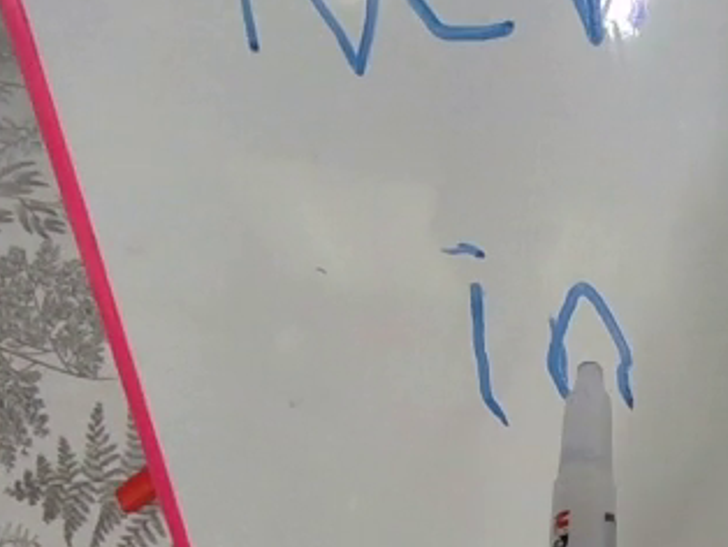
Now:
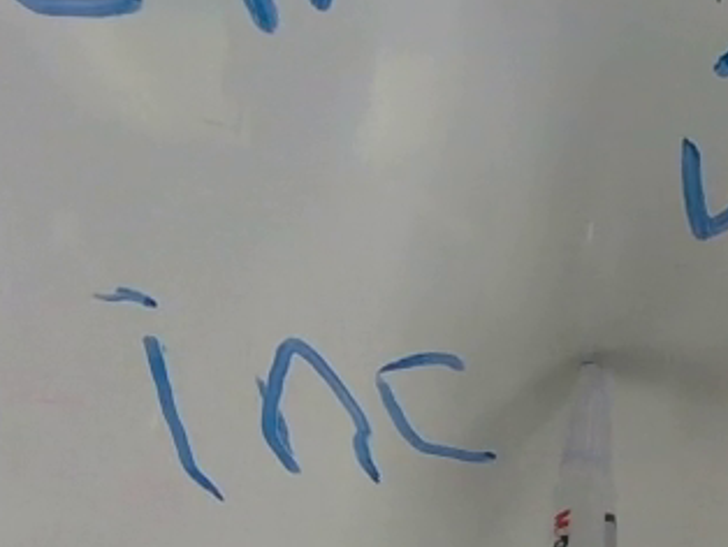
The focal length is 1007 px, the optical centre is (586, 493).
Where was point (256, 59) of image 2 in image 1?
[585, 65]
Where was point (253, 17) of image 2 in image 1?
[587, 35]
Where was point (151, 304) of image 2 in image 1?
[481, 256]
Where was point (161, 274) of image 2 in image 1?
[491, 231]
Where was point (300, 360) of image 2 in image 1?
[585, 301]
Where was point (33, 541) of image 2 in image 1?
[357, 464]
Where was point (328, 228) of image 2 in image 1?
[619, 192]
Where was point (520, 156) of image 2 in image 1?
out of view
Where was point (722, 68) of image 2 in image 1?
out of view
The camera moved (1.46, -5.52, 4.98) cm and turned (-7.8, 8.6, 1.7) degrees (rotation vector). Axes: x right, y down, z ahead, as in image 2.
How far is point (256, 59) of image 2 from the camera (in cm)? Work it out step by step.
Match in image 1: (585, 65)
Lens distortion: small
Corrected for the turn = (585, 65) rotated by (7.8, -8.6, -1.7) degrees = (411, -113)
Shift in y = -113 - 59 = -172 px
Pixels from centre = -113 - 493 = -606 px
Depth = (focal length * move down - pixels from centre * move ahead) / shift = (1007 * (-5.52) - (-606) * 4.98) / (-172) = (-5558.64 - (-3017.88)) / (-172) = -2540.76 / (-172) = 14.8 cm
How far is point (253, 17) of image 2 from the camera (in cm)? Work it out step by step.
Match in image 1: (587, 35)
Lens distortion: small
Corrected for the turn = (587, 35) rotated by (7.8, -8.6, -1.7) degrees = (412, -148)
Shift in y = -148 - 17 = -165 px
Pixels from centre = -148 - 493 = -641 px
Depth = (focal length * move down - pixels from centre * move ahead) / shift = (1007 * (-5.52) - (-641) * 4.98) / (-165) = (-5558.64 - (-3192.18)) / (-165) = -2366.46 / (-165) = 14.3 cm
